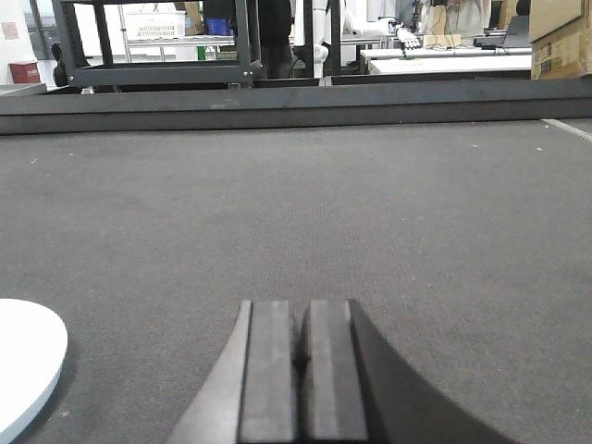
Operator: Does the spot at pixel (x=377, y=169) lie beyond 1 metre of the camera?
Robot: no
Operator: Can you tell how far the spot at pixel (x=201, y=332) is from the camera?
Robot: Somewhere near 36.0 centimetres.
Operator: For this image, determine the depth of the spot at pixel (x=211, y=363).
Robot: 32.7 centimetres or so.
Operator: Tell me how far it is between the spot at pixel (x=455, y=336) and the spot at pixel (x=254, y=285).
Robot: 17.7 centimetres
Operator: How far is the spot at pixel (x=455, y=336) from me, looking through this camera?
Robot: The spot at pixel (x=455, y=336) sits about 33.9 centimetres away.
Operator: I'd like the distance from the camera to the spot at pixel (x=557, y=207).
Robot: Around 54.8 centimetres.
